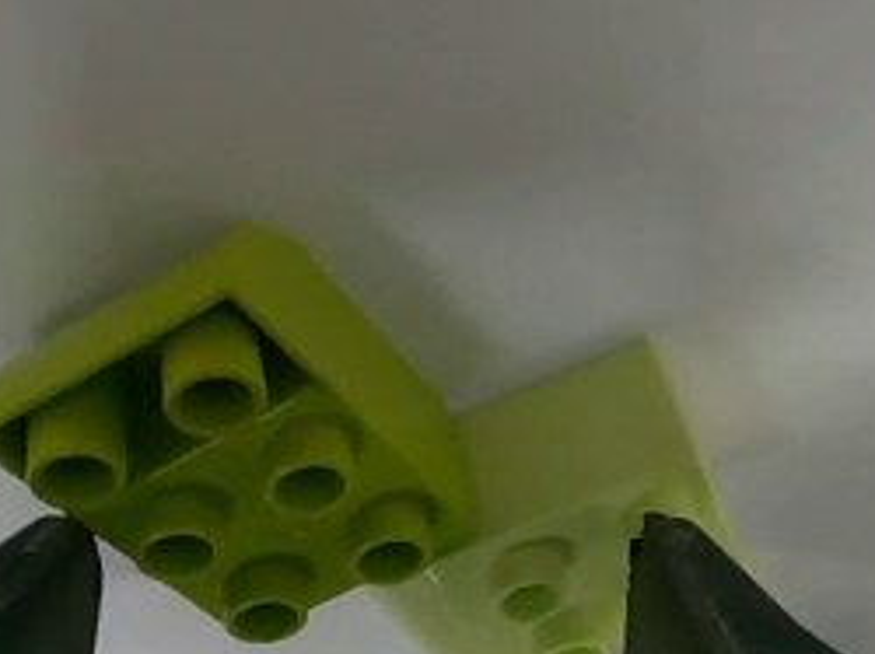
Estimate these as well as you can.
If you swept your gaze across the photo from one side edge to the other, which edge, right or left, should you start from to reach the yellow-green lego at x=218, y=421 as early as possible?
left

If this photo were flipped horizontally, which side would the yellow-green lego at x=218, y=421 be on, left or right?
right

